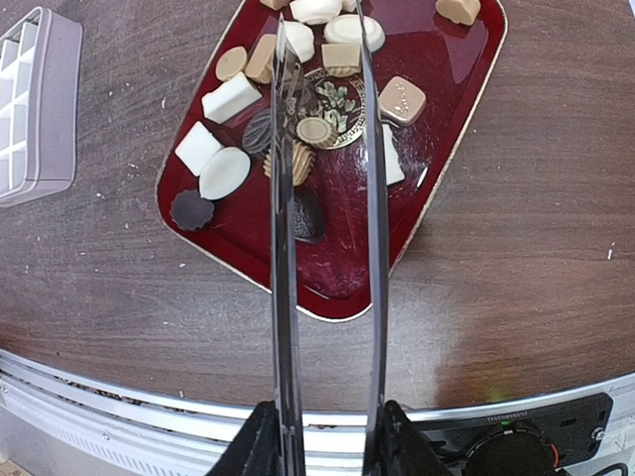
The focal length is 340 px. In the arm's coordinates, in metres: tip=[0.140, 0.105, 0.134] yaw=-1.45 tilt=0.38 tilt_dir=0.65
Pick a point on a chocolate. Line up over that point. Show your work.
Chocolate: pixel (190, 212)
Going straight down, the gripper lands at: (362, 311)
Gap right in the image ≈ -0.109 m
Gap up in the image ≈ 0.062 m
Image right, in the arm's axes = (cos(yaw), sin(yaw)) = (cos(-1.45), sin(-1.45)) = (0.121, -0.993)
Image up, in the arm's axes = (-sin(yaw), cos(yaw)) = (0.993, 0.121)
Move = gap right · image right + gap up · image up = -0.109 · (0.121, -0.993) + 0.062 · (0.993, 0.121) = (0.048, 0.116) m
Target = tip + move = (0.140, 0.105) + (0.048, 0.116) = (0.188, 0.221) m
Length of the move = √(0.048² + 0.116²) = 0.126 m
Lined up to begin with (within 0.02 m)? 0.126 ≥ 0.02, so no
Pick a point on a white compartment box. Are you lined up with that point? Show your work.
White compartment box: pixel (41, 163)
Going straight down, the gripper lands at: (362, 311)
Gap right in the image ≈ -0.262 m
Gap up in the image ≈ 0.110 m
Image right, in the arm's axes = (cos(yaw), sin(yaw)) = (cos(-1.45), sin(-1.45)) = (0.121, -0.993)
Image up, in the arm's axes = (-sin(yaw), cos(yaw)) = (0.993, 0.121)
Move = gap right · image right + gap up · image up = -0.262 · (0.121, -0.993) + 0.110 · (0.993, 0.121) = (0.078, 0.273) m
Target = tip + move = (0.140, 0.105) + (0.078, 0.273) = (0.218, 0.378) m
Length of the move = √(0.078² + 0.273²) = 0.284 m
Lined up (within 0.02 m)? 0.284 ≥ 0.02, so no
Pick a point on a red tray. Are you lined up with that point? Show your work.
Red tray: pixel (448, 59)
Going straight down, the gripper lands at: (362, 311)
Gap right in the image ≈ 0.058 m
Gap up in the image ≈ 0.158 m
Image right, in the arm's axes = (cos(yaw), sin(yaw)) = (cos(-1.45), sin(-1.45)) = (0.121, -0.993)
Image up, in the arm's axes = (-sin(yaw), cos(yaw)) = (0.993, 0.121)
Move = gap right · image right + gap up · image up = 0.058 · (0.121, -0.993) + 0.158 · (0.993, 0.121) = (0.164, -0.038) m
Target = tip + move = (0.140, 0.105) + (0.164, -0.038) = (0.304, 0.067) m
Length of the move = √(0.164² + (-0.038)²) = 0.168 m
Lined up (within 0.02 m)? 0.168 ≥ 0.02, so no
